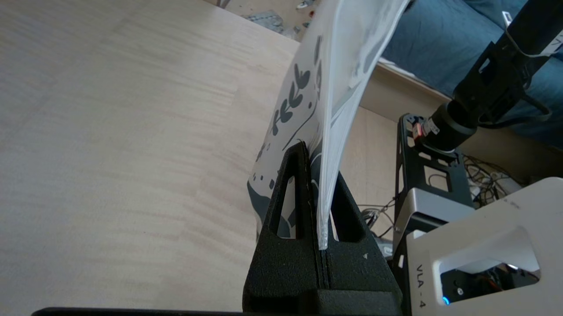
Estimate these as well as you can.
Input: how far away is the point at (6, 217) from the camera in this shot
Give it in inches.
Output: 6.6
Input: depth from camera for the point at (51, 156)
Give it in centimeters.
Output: 19.6
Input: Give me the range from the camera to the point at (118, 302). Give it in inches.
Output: 6.3
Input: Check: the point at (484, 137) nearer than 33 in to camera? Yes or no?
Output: no
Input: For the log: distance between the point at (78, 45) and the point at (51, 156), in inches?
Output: 4.7
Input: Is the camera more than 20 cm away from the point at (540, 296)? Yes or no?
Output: yes
